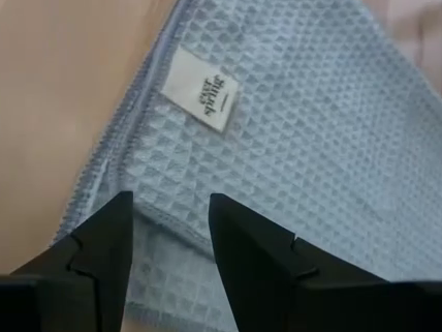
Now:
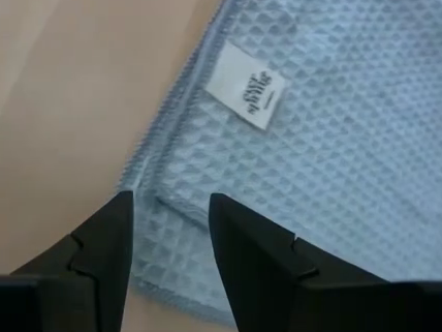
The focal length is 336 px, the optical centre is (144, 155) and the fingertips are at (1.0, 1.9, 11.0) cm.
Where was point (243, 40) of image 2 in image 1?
[194, 46]
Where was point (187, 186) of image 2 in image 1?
[150, 189]
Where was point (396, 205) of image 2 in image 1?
[352, 204]
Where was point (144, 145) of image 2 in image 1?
[101, 148]
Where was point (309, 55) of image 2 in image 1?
[257, 62]
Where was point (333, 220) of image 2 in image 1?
[297, 221]
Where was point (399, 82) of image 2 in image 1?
[340, 89]
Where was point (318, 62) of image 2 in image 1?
[266, 69]
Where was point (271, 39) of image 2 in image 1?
[220, 46]
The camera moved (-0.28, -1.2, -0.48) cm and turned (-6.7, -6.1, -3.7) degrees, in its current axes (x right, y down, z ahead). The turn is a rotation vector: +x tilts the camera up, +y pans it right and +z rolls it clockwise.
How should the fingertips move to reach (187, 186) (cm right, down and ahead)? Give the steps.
In image 1: (150, 189)
Lens distortion: small
Without the rotation = (150, 189) rotated by (6.7, 6.1, 3.7) degrees = (185, 151)
Disparity in y = 151 − 186 = -35 px
Pixels from centre = 151 − 155 = -4 px
Depth = (focal length × move down − pixels from centre × move ahead) ÷ disparity = (336 × (-1.2) − (-4) × (-0.48)) ÷ (-35) = (-403.2 − 1.92) ÷ (-35) = -405.12 ÷ (-35) = 11.6 cm
Right of the camera = (x − centre x) × depth ÷ focal length = (187 − 144) × 11.6 ÷ 336 = 1.5 cm
Down from the camera = (y − centre y) × depth ÷ focal length = (186 − 155) × 11.6 ÷ 336 = 1.1 cm
Offset = (right, down, depth) − fingertips = (1.5, 1.1, 11.6) − (1.0, 1.9, 11.0) = (0.5, -0.8, 0.6) cm
Would closing now pinch that exact spot? maybe
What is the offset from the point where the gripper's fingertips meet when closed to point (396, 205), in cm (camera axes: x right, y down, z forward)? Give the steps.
In image 1: (352, 204)
Lens distortion: small
Without the rotation = (352, 204) rotated by (6.7, 6.1, 3.7) degrees = (399, 182)
Disparity in y = 182 − 205 = -23 px
Pixels from centre = 182 − 155 = 27 px
Depth = (focal length × move down − pixels from centre × move ahead) ÷ disparity = (336 × (-1.2) − 27 × (-0.48)) ÷ (-23) = (-403.2 − (-12.96)) ÷ (-23) = -390.24 ÷ (-23) = 17.0 cm
Right of the camera ≈ 12.9 cm
Down from the camera ≈ 2.6 cm
Offset = (right, down, depth) − fingertips = (12.9, 2.6, 17.0) − (1.0, 1.9, 11.0) = (11.9, 0.7, 6.0) cm
Would closing now pinch that exact spot? no
